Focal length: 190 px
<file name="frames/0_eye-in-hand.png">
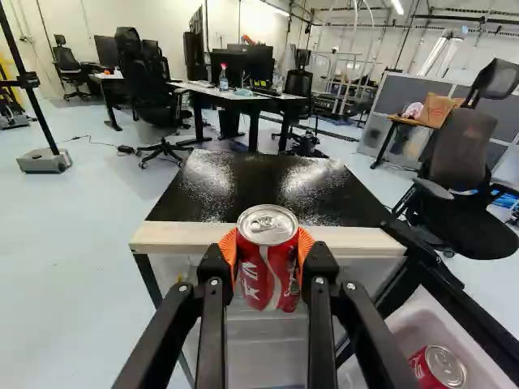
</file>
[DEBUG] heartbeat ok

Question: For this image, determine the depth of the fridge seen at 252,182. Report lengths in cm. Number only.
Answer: 44

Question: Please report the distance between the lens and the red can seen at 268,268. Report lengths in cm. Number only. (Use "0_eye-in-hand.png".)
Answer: 18

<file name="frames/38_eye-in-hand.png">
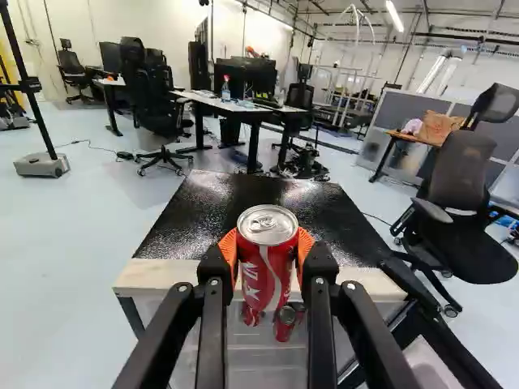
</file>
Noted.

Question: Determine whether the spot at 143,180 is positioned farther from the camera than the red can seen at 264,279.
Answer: Yes

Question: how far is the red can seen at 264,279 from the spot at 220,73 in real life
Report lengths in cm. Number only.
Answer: 244

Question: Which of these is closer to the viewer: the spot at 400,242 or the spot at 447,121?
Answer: spot at 400,242

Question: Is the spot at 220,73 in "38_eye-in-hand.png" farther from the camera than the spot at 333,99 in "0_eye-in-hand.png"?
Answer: No

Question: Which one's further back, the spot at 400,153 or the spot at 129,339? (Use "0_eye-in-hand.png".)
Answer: spot at 400,153

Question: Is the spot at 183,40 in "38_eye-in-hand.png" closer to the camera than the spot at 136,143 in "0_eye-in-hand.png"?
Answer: No

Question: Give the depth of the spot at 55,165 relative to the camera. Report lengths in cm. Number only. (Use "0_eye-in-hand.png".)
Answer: 180

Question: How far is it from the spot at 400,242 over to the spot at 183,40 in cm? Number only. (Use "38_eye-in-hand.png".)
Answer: 650

